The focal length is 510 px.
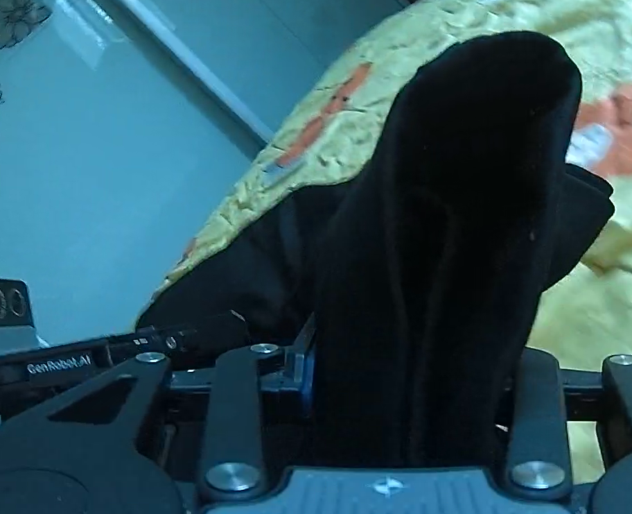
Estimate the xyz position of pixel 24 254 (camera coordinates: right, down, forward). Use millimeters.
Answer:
(-595, 9, 941)

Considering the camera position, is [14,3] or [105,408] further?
[14,3]

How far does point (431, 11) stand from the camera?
687mm

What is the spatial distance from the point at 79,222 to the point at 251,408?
105.4 cm

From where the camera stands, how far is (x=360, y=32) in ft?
4.755

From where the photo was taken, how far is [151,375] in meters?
0.089

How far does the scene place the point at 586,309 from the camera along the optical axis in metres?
0.184

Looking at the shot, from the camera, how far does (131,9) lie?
3.483ft

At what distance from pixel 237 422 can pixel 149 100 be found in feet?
3.819

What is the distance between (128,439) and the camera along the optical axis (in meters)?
0.067

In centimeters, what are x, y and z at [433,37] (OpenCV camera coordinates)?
(14.0, -26.7, 58.3)

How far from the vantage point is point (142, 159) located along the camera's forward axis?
109.5 cm

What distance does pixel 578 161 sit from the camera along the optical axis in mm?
240

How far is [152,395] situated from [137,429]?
0.43 inches

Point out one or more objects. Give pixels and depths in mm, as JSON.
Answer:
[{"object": "wardrobe", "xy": [12, 14], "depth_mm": 932}]

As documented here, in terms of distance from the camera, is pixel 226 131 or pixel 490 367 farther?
pixel 226 131

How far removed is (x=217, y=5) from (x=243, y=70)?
0.624ft

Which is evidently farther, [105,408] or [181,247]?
[181,247]
